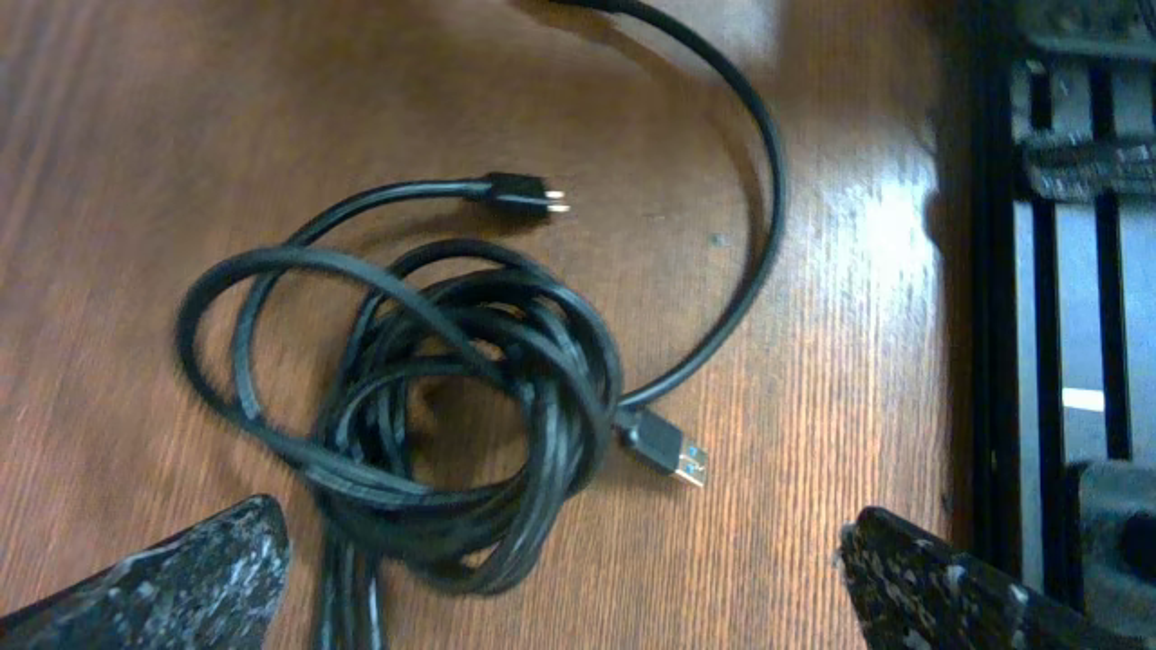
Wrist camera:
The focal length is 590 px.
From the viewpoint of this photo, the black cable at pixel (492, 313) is 15.2 cm away.
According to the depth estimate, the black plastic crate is 18.1 cm from the camera.
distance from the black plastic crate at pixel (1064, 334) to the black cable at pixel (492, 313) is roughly 17.6 cm
